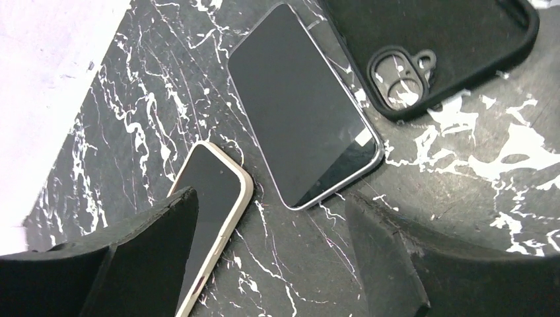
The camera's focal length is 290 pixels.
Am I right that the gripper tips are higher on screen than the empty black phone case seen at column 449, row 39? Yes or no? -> no
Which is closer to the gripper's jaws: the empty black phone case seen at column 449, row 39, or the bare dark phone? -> the bare dark phone
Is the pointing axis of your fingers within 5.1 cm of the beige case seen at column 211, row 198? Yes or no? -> no
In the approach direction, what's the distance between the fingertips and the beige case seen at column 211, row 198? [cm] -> 3.9 cm
